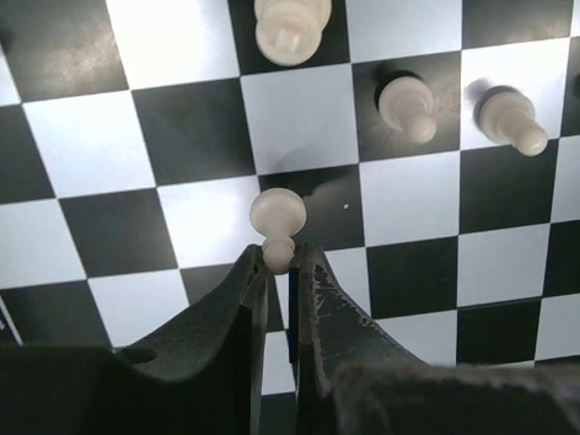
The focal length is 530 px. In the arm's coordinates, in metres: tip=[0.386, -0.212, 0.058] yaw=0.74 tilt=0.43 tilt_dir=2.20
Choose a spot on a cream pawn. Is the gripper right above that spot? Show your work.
Cream pawn: at (277, 214)
Where the gripper would land: (288, 214)
Error right in the image ≈ -0.003 m
Error up in the image ≈ 0.013 m
Image right, in the arm's axes = (cos(yaw), sin(yaw)) = (cos(0.74), sin(0.74)) = (0.738, 0.674)
Image up, in the arm's axes = (-sin(yaw), cos(yaw)) = (-0.674, 0.738)
Move = error right * image right + error up * image up = -0.003 * (0.738, 0.674) + 0.013 * (-0.674, 0.738) = (-0.011, 0.008) m
Goal = tip + move = (0.386, -0.212) + (-0.011, 0.008) = (0.375, -0.204) m
Distance to move = sqrt((-0.011)^2 + 0.008^2) = 0.014 m
Lined up (within 0.02 m)? 0.014 < 0.02, so yes
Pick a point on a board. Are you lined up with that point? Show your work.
Board: at (82, 124)
Where the gripper would land: (288, 214)
Error right in the image ≈ -0.060 m
Error up in the image ≈ 0.033 m
Image right, in the arm's axes = (cos(yaw), sin(yaw)) = (cos(0.74), sin(0.74)) = (0.738, 0.674)
Image up, in the arm's axes = (-sin(yaw), cos(yaw)) = (-0.674, 0.738)
Move = error right * image right + error up * image up = -0.060 * (0.738, 0.674) + 0.033 * (-0.674, 0.738) = (-0.067, -0.016) m
Goal = tip + move = (0.386, -0.212) + (-0.067, -0.016) = (0.319, -0.228) m
Distance to move = sqrt((-0.067)^2 + (-0.016)^2) = 0.069 m
Lined up (within 0.02 m)? 0.069 >= 0.02, so no
